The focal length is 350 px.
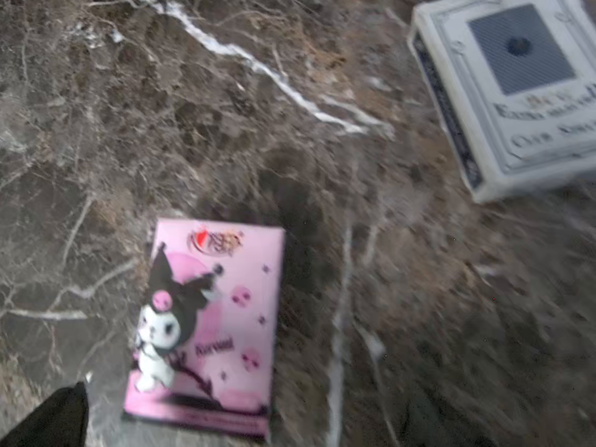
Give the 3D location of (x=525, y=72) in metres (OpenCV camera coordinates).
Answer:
(0.092, -0.059, 0.162)

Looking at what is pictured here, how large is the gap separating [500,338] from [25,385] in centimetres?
20.5

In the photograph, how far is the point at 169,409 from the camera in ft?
0.399

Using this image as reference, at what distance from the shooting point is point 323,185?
173mm

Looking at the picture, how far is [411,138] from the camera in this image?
17.8cm

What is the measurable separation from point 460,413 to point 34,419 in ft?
0.462

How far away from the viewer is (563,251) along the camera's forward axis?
16.2cm

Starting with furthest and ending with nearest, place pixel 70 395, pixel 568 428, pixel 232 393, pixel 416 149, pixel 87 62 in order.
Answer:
pixel 87 62 → pixel 416 149 → pixel 568 428 → pixel 232 393 → pixel 70 395

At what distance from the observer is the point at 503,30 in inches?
6.61

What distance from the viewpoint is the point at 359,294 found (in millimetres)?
159

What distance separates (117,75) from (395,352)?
203 millimetres

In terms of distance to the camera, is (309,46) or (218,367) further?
(309,46)

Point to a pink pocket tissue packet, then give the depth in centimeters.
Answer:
(210, 327), 12.9 centimeters

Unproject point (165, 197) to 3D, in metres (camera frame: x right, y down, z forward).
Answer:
(-0.070, -0.012, 0.174)

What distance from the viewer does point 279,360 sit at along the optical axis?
0.502ft

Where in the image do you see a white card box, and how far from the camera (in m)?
[537, 83], 0.160 m

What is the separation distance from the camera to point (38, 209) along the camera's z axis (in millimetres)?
174

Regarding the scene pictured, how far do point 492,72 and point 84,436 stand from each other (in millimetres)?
194

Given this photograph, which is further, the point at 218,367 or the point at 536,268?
the point at 536,268
